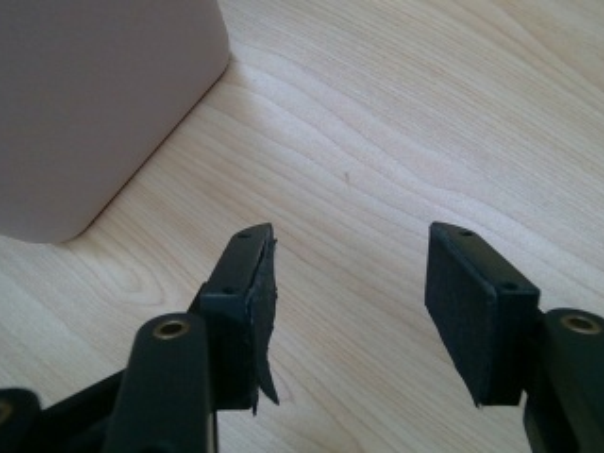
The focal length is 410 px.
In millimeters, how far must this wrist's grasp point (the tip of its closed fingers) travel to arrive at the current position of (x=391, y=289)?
88

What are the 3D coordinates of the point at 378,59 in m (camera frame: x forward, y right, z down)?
(0.225, 0.042, -0.092)

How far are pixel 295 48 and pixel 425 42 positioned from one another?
0.073 meters

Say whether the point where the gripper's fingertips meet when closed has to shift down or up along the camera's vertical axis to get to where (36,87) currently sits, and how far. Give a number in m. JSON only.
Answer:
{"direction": "up", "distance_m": 0.053}

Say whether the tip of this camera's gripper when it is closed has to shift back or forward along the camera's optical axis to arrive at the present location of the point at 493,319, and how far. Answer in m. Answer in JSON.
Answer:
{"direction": "back", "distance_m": 0.041}

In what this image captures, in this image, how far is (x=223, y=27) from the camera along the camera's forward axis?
0.209 metres

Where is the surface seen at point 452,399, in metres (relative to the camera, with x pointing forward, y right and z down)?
(0.177, 0.066, 0.076)

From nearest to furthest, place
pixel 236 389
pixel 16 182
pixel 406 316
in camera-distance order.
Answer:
pixel 236 389 → pixel 16 182 → pixel 406 316

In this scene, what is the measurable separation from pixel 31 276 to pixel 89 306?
36 mm

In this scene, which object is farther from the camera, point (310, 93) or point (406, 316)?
point (310, 93)

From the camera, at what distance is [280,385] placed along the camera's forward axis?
0.606ft

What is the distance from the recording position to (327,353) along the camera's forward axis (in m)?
0.186

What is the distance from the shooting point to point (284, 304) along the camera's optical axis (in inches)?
7.64

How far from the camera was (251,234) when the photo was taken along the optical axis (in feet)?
0.350

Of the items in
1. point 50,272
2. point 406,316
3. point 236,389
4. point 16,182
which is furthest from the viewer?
point 50,272

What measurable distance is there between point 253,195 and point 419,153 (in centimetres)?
8.7

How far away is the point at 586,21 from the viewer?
0.720 feet

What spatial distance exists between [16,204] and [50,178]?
1.6cm

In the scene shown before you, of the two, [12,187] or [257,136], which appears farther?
[257,136]

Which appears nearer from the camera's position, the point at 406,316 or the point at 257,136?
the point at 406,316

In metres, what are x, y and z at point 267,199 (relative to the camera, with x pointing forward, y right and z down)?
(0.209, -0.017, -0.014)

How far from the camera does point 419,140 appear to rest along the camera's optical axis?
0.210 m

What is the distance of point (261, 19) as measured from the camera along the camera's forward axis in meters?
0.238

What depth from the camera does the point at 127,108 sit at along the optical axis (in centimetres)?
18.1

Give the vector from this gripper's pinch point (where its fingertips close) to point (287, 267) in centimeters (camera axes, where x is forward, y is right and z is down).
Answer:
(8.7, -2.0, 1.3)

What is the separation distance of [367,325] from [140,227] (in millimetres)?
122
